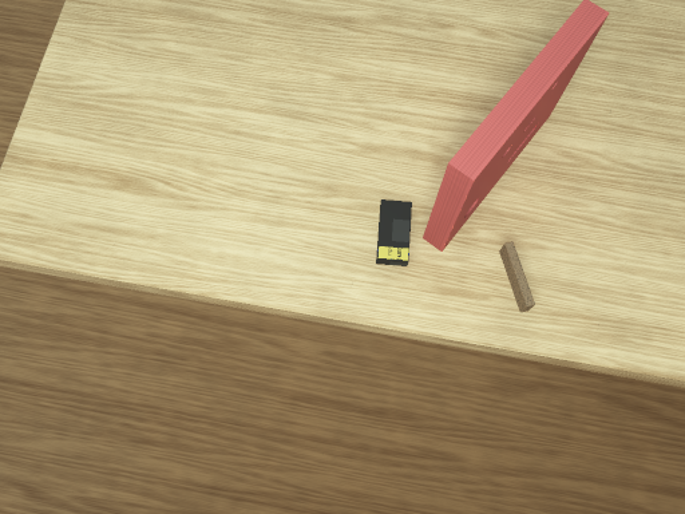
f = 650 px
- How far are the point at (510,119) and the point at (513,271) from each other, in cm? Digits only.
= 16
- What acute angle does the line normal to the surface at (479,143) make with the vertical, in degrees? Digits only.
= 0
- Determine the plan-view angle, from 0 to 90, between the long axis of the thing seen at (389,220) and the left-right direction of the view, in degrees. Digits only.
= 85
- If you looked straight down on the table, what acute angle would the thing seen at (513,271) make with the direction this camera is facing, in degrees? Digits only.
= 15
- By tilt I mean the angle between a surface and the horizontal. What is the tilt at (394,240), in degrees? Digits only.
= 0
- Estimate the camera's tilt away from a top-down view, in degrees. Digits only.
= 19
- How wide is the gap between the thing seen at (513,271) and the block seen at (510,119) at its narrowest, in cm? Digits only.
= 4
